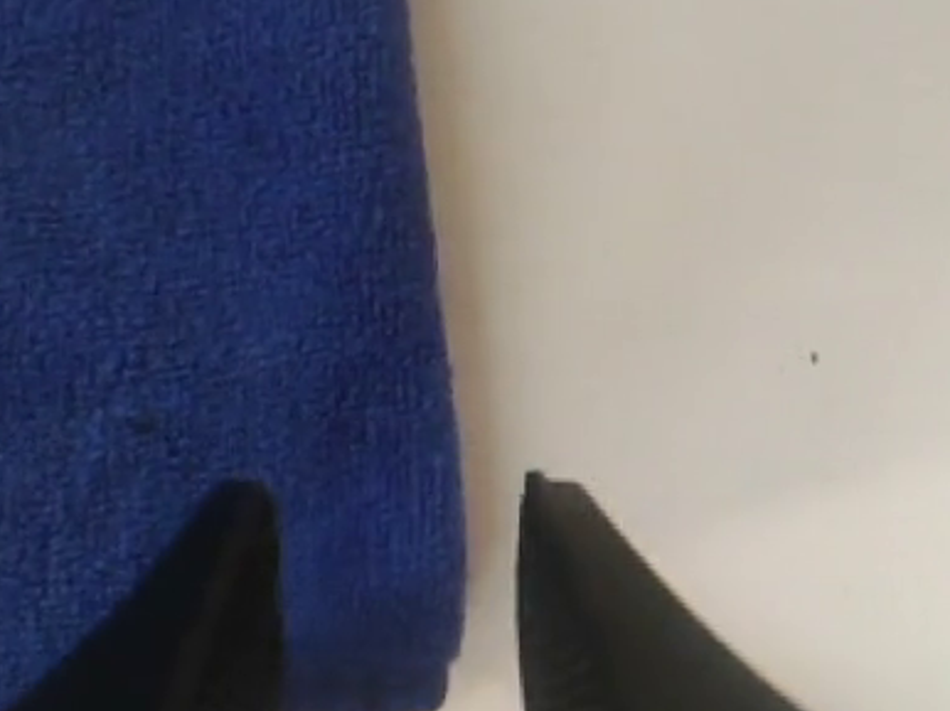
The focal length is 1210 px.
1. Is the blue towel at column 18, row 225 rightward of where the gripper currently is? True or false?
false
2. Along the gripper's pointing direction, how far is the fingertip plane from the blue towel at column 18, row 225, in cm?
around 4 centimetres
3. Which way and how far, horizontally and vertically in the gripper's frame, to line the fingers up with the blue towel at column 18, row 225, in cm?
left: 5 centimetres / up: 2 centimetres
